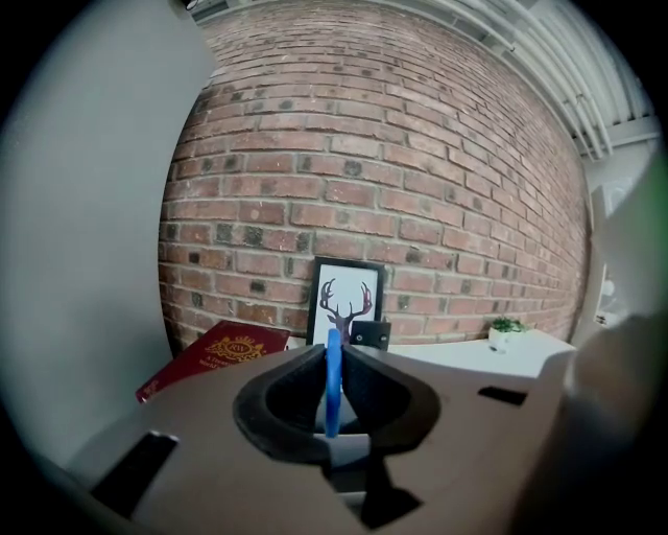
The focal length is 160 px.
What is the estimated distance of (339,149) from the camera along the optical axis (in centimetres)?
31.2

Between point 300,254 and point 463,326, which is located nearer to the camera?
point 300,254

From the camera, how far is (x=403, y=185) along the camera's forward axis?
328 millimetres

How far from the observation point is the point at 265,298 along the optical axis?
0.348m

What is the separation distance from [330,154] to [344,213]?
0.145 meters

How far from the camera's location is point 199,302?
34.4cm

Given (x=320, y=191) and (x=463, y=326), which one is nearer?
(x=320, y=191)

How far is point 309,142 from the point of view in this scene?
307mm

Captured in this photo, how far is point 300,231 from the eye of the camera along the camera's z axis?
0.334 meters

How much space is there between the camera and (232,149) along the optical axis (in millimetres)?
300

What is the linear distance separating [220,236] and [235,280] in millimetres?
111

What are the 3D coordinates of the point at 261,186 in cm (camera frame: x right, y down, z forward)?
(-16.4, -18.3, 31.7)

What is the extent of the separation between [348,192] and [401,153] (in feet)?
0.575

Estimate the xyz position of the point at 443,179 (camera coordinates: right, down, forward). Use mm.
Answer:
(282, -227, 328)

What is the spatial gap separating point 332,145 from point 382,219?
209 mm

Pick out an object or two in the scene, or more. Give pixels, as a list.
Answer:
- blue handle (332, 386)

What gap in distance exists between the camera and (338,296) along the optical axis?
32.3cm
